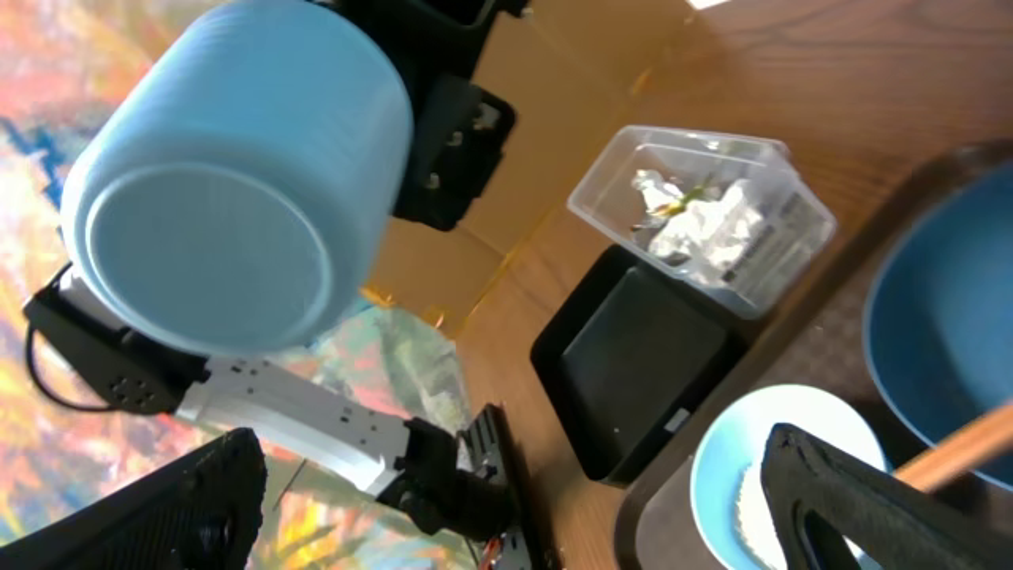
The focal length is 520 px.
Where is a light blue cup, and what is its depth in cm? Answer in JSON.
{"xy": [233, 181], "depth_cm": 9.4}
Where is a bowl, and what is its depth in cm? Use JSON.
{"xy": [800, 404], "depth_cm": 32.1}
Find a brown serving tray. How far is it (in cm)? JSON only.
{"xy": [808, 353], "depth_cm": 38.0}
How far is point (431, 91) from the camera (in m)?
0.211
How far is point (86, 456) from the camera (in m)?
1.051
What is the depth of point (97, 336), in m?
0.382
